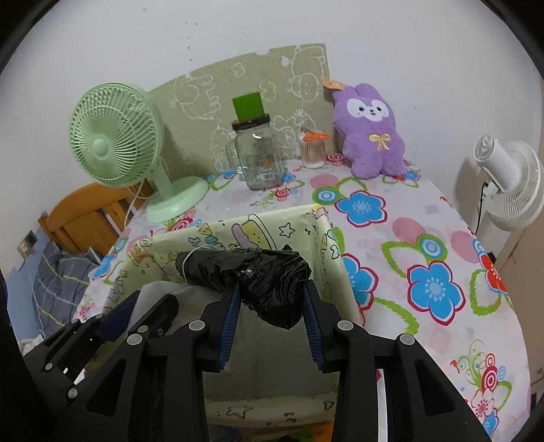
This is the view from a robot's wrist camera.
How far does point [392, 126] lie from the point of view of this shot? I'd say 32.3 centimeters.
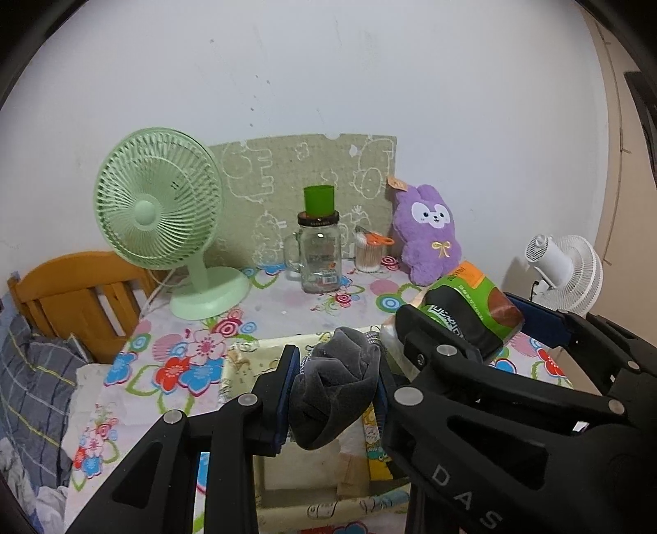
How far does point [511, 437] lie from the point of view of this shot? I'd say 3.7 centimeters.
